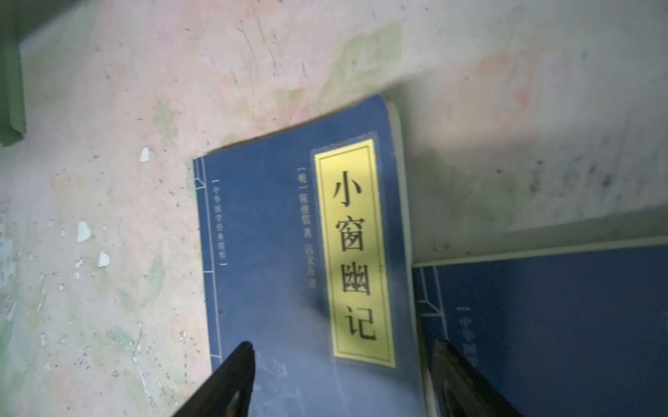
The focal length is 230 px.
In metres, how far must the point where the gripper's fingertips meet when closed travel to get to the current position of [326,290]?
0.029

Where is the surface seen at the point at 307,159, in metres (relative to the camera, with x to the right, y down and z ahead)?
(-0.016, -0.027, 0.117)

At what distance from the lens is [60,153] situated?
0.212 meters

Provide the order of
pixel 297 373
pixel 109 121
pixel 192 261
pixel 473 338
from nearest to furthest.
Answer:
pixel 473 338 < pixel 297 373 < pixel 192 261 < pixel 109 121

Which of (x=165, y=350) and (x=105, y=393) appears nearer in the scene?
(x=165, y=350)

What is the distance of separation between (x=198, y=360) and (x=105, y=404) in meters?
0.122

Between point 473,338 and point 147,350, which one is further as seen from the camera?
point 147,350

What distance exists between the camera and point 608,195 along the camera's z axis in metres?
0.090

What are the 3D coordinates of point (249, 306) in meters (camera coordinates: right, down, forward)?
(-0.052, 0.048, 0.137)

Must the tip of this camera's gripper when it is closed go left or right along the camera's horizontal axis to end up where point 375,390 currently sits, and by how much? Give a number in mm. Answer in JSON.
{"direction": "right", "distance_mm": 18}

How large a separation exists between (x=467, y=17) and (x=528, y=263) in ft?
0.332

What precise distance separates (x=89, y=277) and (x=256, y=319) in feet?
0.597

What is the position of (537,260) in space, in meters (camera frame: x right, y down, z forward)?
(0.074, 0.015, 0.088)

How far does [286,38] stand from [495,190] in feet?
0.434

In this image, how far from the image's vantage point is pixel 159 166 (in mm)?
171

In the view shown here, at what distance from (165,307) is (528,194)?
0.230 metres

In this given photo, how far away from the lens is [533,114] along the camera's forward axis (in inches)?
3.82

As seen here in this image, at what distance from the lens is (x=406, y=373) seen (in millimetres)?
103

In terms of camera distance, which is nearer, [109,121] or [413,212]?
[413,212]

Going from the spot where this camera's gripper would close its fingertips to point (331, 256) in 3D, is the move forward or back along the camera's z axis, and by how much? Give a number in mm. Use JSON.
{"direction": "forward", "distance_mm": 21}

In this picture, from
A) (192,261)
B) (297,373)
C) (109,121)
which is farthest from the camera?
(109,121)

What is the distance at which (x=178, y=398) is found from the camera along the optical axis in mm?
170

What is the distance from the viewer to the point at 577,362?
0.085m

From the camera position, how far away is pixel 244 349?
0.091 meters

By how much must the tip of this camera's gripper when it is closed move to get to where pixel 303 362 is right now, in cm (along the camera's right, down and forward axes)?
(-1.8, 2.1, 3.1)

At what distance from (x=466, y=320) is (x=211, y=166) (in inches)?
6.05

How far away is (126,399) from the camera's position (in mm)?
191
